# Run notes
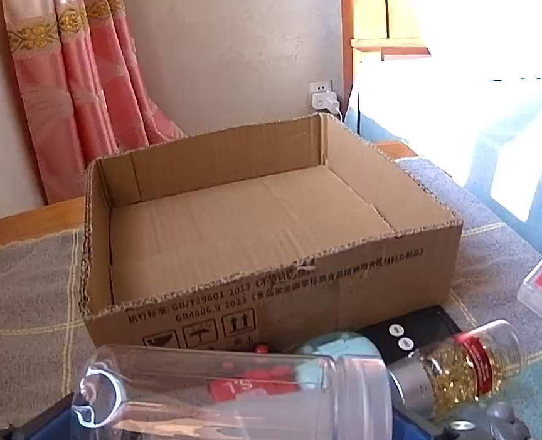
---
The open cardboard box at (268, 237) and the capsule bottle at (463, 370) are 8.1 inches apart.
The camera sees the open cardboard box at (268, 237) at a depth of 15.7 inches.
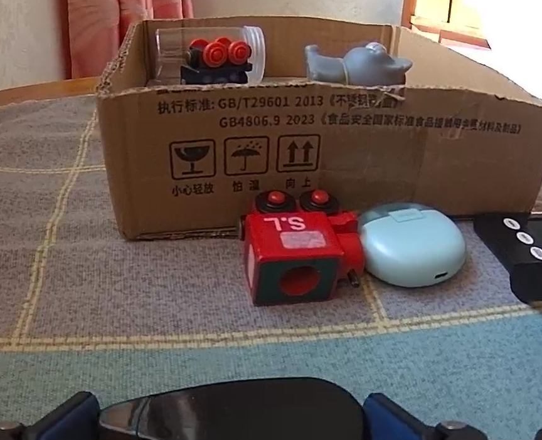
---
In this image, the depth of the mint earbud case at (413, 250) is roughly 8.1 inches.
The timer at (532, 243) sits 9.5 inches from the camera.
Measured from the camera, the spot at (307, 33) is 16.7 inches away.
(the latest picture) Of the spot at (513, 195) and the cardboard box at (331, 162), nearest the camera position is the cardboard box at (331, 162).
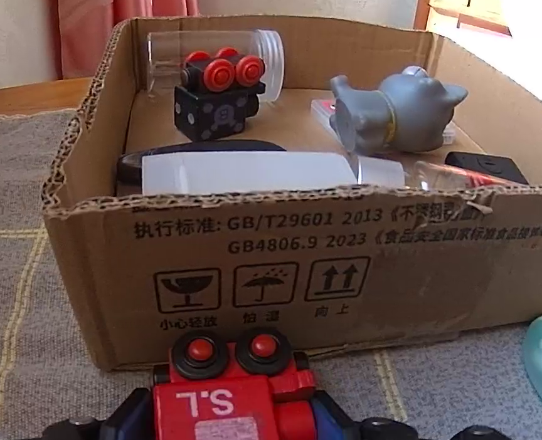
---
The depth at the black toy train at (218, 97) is 10.4 inches.
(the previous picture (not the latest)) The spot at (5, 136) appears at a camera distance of 12.3 inches.
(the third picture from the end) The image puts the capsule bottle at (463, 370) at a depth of 9.5 inches.
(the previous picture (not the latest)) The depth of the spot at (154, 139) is 7.8 inches.
